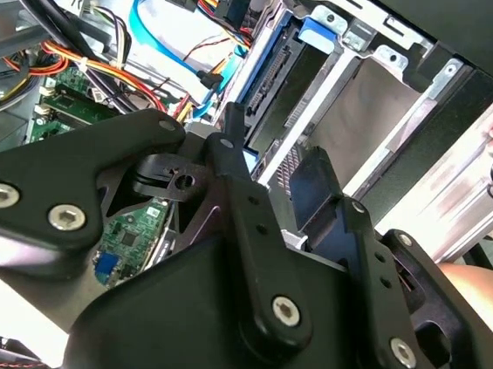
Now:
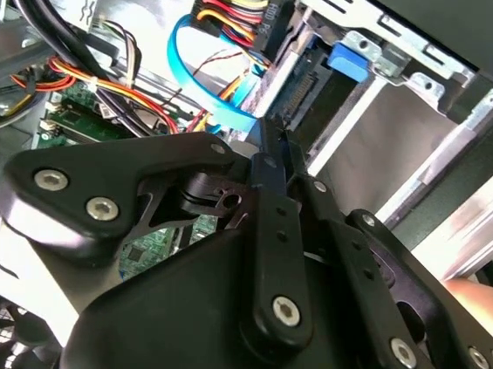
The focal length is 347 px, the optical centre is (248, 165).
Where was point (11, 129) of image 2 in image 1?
[7, 114]
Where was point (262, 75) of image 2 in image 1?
[244, 56]
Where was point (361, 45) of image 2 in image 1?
[329, 19]
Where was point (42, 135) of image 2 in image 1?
[37, 120]
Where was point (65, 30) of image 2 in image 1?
[57, 12]
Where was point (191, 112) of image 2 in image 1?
[181, 98]
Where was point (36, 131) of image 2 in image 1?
[31, 116]
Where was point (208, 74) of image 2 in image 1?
[198, 61]
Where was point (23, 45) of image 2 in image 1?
[17, 29]
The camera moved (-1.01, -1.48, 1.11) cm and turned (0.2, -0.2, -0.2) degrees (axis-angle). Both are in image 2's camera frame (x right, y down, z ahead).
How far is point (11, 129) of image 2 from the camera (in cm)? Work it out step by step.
Match in image 1: (7, 114)
Lens distortion: small
Corrected for the turn = (7, 114) rotated by (-0.2, 0.2, 0.2) degrees = (9, 115)
Parallax in y = 115 - 129 = -14 px
Pixels from centre = 115 - 165 = -50 px
Depth = (focal length · move down - pixels from centre · move ahead) / parallax = (347 · (-1.48) - (-50) · 1.11) / (-14) = (-513.56 - (-55.5)) / (-14) = -458.06 / (-14) = 32.7 cm
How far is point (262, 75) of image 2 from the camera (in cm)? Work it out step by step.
Match in image 1: (244, 56)
Lens distortion: small
Corrected for the turn = (244, 56) rotated by (-0.2, 0.2, 0.2) degrees = (246, 57)
Parallax in y = 57 - 75 = -18 px
Pixels from centre = 57 - 165 = -108 px
Depth = (focal length · move down - pixels from centre · move ahead) / parallax = (347 · (-1.48) - (-108) · 1.11) / (-18) = (-513.56 - (-119.88)) / (-18) = -393.68 / (-18) = 21.9 cm
